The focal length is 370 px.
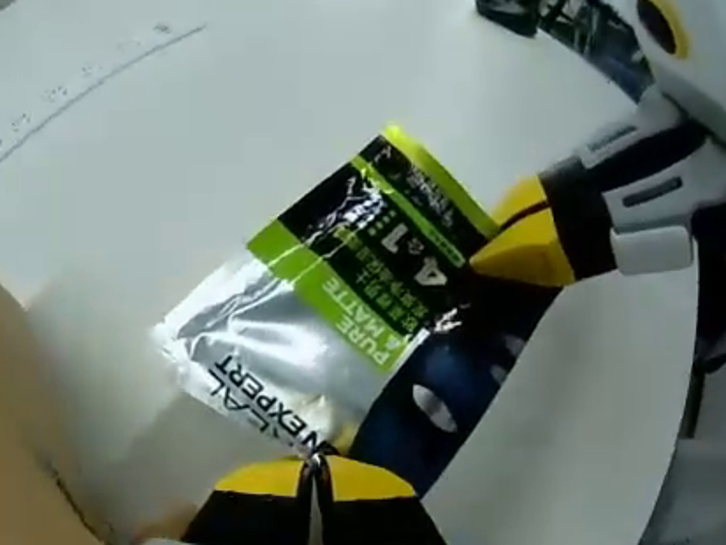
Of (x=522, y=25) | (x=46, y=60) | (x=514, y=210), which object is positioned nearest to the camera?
(x=514, y=210)

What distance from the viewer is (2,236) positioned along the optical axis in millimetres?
157

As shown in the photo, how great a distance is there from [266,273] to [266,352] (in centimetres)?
3.2

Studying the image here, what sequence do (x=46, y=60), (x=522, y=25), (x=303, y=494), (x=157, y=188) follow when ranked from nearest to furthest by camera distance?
1. (x=303, y=494)
2. (x=157, y=188)
3. (x=46, y=60)
4. (x=522, y=25)

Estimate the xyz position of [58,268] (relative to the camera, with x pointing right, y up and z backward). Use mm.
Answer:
(-173, 4, -160)

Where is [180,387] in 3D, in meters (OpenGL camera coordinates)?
(-0.084, -0.054, -0.152)

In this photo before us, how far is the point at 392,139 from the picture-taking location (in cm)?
17.1

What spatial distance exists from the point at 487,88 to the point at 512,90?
3.5cm

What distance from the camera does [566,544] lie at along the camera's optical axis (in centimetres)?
15.1

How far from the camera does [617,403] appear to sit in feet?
0.645

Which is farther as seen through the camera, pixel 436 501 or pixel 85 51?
pixel 85 51

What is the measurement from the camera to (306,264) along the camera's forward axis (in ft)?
0.487

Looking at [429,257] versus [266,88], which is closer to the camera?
[429,257]

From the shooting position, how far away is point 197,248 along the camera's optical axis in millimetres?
184

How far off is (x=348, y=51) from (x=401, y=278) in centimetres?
24.8

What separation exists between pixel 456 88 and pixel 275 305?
26.7cm

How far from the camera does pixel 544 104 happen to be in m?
0.329

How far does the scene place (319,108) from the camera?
0.818ft

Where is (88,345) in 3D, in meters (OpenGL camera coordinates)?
(-0.139, -0.037, -0.148)

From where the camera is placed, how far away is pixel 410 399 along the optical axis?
13.8cm

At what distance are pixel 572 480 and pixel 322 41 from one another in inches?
15.48

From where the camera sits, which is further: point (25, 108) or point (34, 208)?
point (25, 108)

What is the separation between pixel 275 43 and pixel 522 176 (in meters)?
0.241
